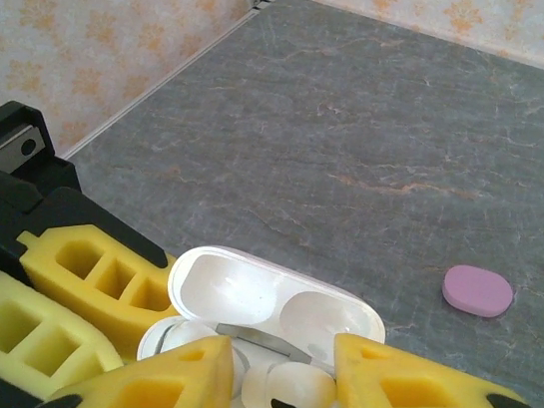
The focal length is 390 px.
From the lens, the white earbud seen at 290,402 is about 9.2 cm away.
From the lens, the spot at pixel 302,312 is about 10.6 cm away.
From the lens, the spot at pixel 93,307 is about 10.5 cm away.
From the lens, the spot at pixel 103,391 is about 6.5 cm away.
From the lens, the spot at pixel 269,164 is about 52.9 cm away.
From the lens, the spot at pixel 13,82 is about 59.2 cm away.
